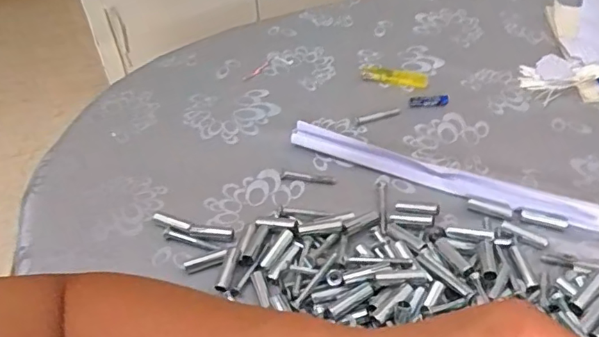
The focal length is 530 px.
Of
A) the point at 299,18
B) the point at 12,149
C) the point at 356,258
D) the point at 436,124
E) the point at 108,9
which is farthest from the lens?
the point at 12,149

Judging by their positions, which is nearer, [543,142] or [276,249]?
[276,249]

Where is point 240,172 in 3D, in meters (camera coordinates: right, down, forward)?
(-0.059, 0.004, 0.529)

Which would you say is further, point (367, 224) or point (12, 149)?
point (12, 149)

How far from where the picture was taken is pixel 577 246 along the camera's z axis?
458 mm

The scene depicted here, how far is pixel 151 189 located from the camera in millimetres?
514

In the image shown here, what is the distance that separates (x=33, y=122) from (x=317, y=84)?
1399mm

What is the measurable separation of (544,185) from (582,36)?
0.262m

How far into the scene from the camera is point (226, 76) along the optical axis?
2.086ft

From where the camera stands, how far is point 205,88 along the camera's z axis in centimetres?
61.7

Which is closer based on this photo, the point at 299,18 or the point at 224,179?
the point at 224,179

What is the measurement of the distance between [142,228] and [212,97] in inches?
7.40

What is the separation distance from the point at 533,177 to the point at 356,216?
181 mm

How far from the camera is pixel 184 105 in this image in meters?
0.600

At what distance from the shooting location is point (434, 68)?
2.084 feet

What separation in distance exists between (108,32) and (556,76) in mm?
979

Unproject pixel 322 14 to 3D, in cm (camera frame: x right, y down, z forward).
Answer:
(3.1, -21.5, 73.8)

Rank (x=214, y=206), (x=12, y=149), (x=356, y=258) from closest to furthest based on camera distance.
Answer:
1. (x=356, y=258)
2. (x=214, y=206)
3. (x=12, y=149)

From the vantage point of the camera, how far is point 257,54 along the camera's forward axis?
0.664 m

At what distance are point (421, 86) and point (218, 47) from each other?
26.2cm

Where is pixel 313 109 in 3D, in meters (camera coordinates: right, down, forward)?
(0.015, -0.066, 0.588)

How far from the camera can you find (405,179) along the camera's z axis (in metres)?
0.518

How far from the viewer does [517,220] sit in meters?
0.475
